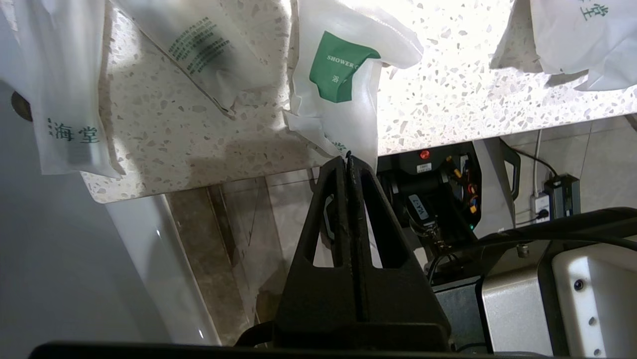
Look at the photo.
Report the depth value at the green-labelled pouch at (338, 89). -> ~14.4 cm.
distance from camera to pixel (231, 286)? -> ~56.0 cm.
What's the distance to pixel (492, 29) from the camera position? -> ~17.6 cm.
Distance of pixel (355, 67) from the lens? -> ~14.3 cm.
what is distance between the green-labelled pouch at (338, 89) and pixel (561, 104) -> ~15.1 cm.
Compare the depth of pixel (561, 104) and pixel (338, 99); which is closer to the camera? -> Pixel (338, 99).
